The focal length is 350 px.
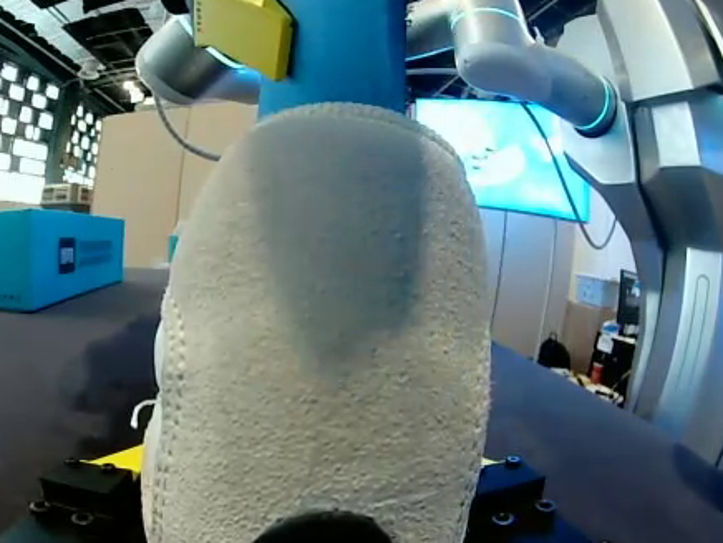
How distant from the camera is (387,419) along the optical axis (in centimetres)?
5.2

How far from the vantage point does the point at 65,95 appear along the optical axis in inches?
158.14

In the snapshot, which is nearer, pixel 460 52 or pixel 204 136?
pixel 460 52

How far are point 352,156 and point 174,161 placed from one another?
2607 millimetres

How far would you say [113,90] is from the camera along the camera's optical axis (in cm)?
473.4

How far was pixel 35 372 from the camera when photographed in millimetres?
170

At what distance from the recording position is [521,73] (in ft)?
1.319

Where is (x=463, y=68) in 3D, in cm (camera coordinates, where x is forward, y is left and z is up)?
(42.6, -15.6, 28.7)

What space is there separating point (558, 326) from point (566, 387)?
2.720 metres

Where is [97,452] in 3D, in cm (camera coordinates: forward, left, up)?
(11.7, 12.5, -8.7)

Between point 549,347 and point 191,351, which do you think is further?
point 549,347

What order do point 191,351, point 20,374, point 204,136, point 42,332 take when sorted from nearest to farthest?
1. point 191,351
2. point 20,374
3. point 42,332
4. point 204,136

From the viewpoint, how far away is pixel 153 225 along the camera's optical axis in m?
2.202

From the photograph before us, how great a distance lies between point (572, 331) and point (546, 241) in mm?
743

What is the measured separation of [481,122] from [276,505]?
210.7 cm

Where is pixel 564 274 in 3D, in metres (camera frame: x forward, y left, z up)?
(2.563, -1.697, 0.017)

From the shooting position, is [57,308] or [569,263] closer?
[57,308]

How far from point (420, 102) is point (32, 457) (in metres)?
2.302

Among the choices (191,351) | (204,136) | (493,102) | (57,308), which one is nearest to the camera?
(191,351)

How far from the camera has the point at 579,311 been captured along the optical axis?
8.023 ft

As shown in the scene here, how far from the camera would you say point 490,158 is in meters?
1.801

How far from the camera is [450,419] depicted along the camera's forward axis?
0.054 metres

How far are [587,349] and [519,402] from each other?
2.644 m
